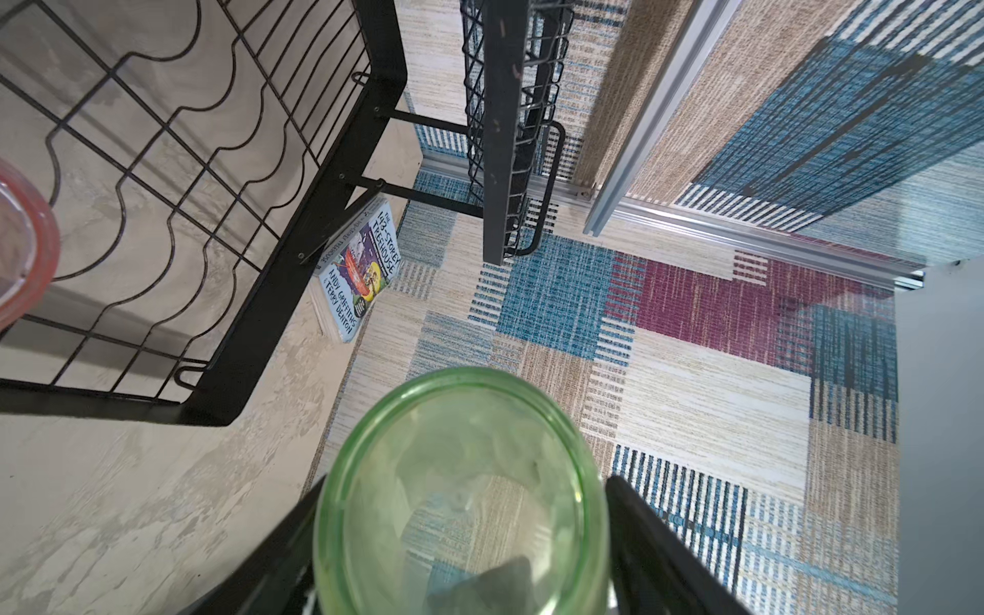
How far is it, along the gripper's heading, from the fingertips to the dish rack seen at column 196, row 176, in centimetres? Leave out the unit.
21.7
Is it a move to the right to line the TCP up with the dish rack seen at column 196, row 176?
no
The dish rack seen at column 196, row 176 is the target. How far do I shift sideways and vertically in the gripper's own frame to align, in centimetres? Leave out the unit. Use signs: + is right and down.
(-21.6, -4.7)
